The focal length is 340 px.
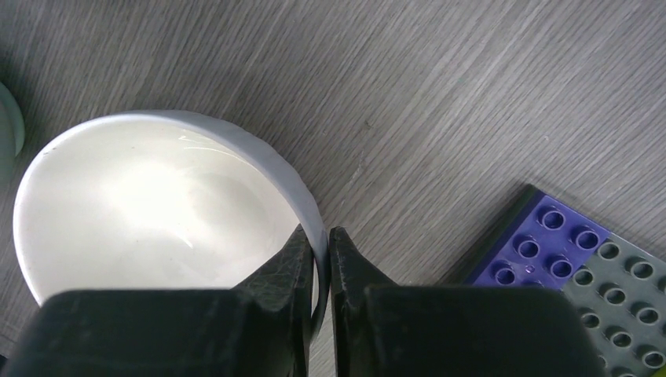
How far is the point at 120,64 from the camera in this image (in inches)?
6.43

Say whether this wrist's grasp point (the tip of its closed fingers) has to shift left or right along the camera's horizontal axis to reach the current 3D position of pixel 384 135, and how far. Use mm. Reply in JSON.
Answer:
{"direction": "right", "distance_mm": 30}

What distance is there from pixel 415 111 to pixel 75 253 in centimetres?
15.9

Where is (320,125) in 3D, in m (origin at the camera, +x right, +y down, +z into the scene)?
(-0.004, -0.033, 0.164)

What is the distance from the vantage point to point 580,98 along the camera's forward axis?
148 mm

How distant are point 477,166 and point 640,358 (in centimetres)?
11.5

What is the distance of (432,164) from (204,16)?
0.126 m

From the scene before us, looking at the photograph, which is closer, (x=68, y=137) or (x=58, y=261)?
(x=68, y=137)

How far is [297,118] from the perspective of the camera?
16.4 cm

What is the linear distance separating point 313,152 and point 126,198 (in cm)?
8.6

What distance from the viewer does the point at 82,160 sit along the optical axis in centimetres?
12.5

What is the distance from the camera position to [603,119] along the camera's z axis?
15.0cm

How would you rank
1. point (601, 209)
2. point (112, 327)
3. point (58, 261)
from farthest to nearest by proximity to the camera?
point (601, 209)
point (58, 261)
point (112, 327)

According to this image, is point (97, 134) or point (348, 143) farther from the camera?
point (348, 143)

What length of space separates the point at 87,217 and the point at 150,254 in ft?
0.102

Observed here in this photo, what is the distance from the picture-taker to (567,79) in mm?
146

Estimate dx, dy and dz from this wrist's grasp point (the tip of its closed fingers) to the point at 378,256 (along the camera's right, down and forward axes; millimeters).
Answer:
(30, 16, 32)

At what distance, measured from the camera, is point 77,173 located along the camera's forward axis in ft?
0.419

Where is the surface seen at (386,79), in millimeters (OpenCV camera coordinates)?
(26, -52, 155)

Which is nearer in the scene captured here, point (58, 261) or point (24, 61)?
point (58, 261)

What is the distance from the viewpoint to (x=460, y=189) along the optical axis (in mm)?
166

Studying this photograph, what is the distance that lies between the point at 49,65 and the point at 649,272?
29.7 cm

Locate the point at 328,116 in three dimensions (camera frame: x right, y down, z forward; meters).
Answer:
(0.000, -0.036, 0.163)

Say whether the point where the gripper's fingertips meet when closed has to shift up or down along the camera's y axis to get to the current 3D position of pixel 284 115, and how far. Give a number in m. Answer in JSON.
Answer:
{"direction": "up", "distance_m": 0.055}

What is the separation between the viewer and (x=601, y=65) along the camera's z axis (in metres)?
0.143

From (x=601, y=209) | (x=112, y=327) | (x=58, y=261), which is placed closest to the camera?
(x=112, y=327)

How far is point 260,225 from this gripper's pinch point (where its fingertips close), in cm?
3.2
